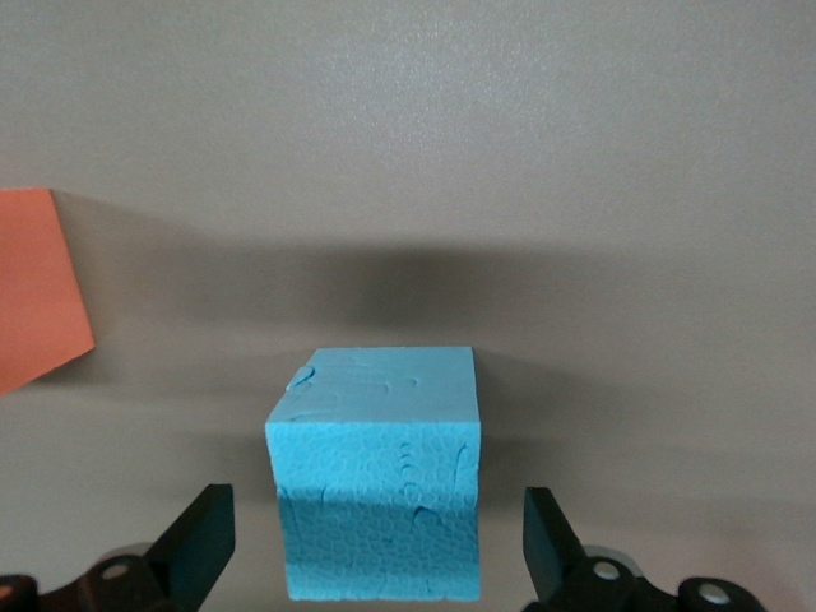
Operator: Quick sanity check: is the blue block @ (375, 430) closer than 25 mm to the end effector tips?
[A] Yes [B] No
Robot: B
